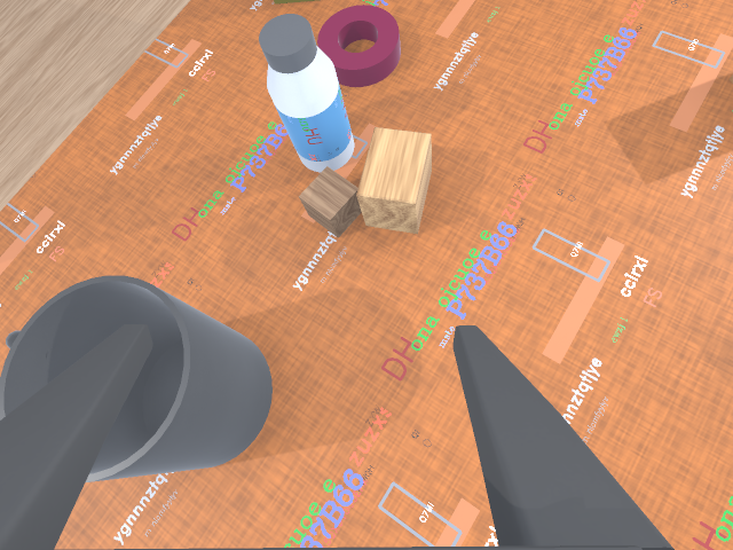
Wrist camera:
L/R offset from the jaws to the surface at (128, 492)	left 13.5 cm
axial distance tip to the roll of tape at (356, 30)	35.7 cm
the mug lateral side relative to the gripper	left
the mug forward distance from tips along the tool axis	8.1 cm
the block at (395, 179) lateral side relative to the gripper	right
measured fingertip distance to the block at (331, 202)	22.7 cm
